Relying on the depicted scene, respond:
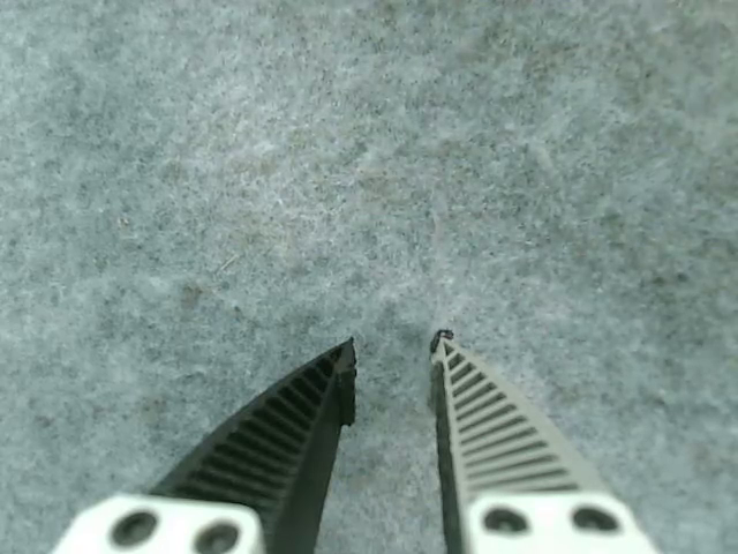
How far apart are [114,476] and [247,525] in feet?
0.276

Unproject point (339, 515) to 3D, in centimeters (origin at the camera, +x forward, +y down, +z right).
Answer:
(12.8, 5.9, -0.7)

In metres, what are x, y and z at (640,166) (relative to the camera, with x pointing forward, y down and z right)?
(0.125, -0.026, 0.065)

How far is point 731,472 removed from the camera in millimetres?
118

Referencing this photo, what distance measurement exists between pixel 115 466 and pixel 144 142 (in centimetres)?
8.5

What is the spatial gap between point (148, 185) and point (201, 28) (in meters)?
0.045

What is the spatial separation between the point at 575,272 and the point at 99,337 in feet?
0.401

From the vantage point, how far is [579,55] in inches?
5.09

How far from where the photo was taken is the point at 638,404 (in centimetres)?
12.2

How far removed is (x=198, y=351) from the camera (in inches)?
5.29

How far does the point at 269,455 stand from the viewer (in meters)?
0.089

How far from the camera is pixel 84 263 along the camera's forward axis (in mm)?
140

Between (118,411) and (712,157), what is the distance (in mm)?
159

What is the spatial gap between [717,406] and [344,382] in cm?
8.6

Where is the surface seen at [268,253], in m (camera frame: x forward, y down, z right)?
(0.135, -0.006, -0.026)

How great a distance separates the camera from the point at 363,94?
135 mm

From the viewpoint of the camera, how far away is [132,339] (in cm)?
13.6

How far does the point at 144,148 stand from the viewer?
0.141 metres

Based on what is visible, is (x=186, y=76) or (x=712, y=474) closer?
(x=712, y=474)
